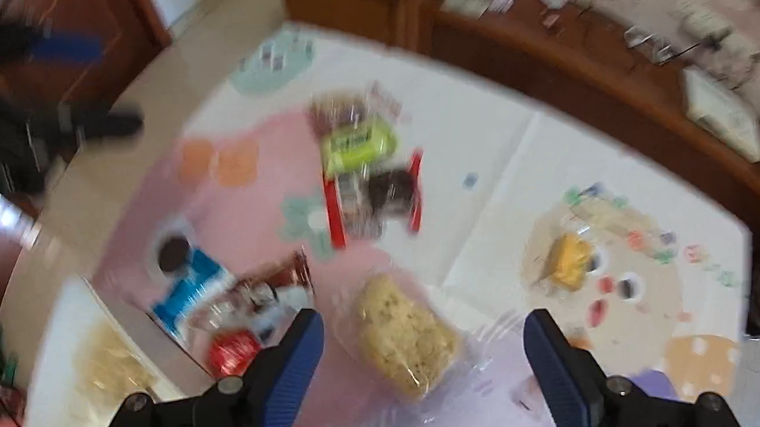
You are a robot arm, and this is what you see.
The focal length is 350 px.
distance from the blue packet at (188, 291) to the rice-cracker bag at (405, 346) is roughly 0.177 metres
Along its longest axis, the rice-cracker bag measures 0.080 metres.
The camera is separated from the yellow cake pack by 0.255 metres.
The picture puts the blue packet at a depth of 0.232 metres.
